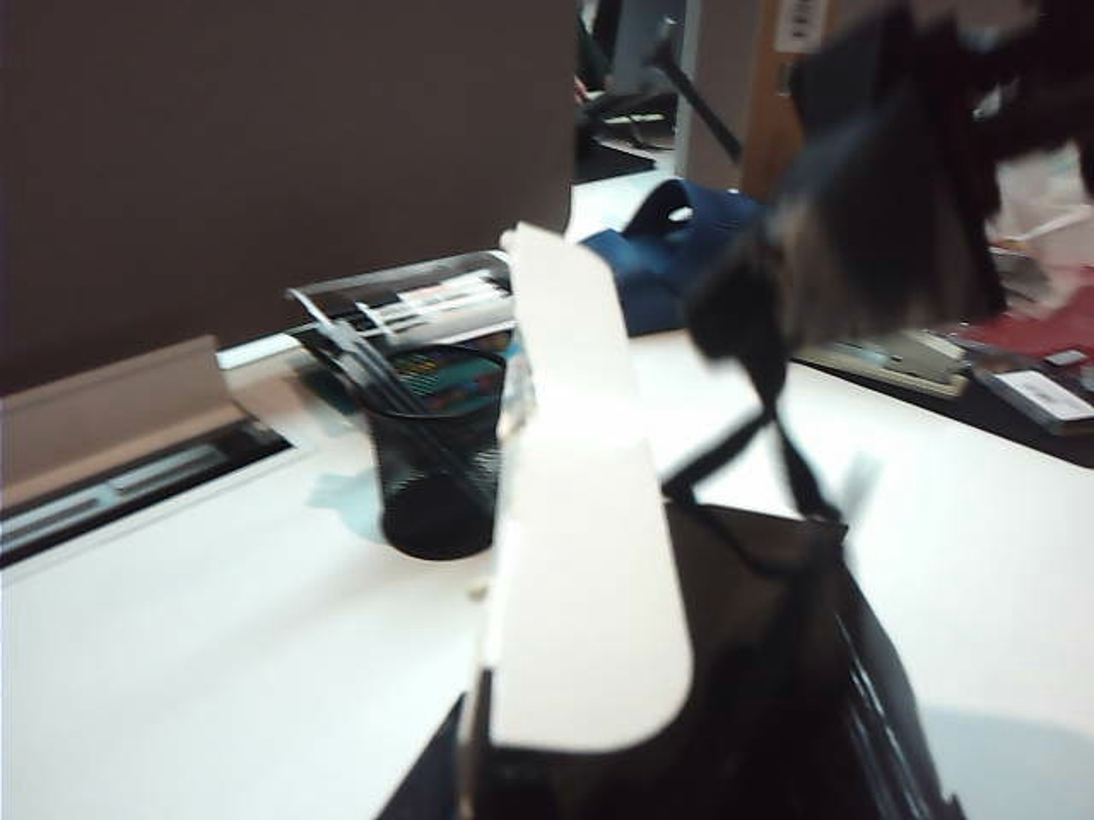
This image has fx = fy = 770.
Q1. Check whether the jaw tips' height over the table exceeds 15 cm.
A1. Yes.

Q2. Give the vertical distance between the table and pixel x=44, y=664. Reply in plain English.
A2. It's 0.0 cm up.

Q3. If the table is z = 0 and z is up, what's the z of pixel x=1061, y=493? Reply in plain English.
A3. It's 0.0 cm up.

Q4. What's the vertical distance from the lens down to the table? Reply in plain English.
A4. The camera is at 31.1 cm.

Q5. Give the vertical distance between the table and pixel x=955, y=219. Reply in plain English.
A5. It's 26.4 cm up.

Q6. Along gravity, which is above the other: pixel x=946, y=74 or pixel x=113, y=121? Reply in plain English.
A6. Pixel x=946, y=74 is higher.

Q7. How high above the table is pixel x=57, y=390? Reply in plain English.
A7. It's 5.0 cm up.

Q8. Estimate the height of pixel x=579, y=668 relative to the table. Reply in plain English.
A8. Its height is 25.2 cm.

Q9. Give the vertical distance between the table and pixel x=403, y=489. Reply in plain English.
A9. It's 2.9 cm up.

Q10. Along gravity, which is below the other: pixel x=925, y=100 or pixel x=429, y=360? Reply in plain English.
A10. It's pixel x=429, y=360.

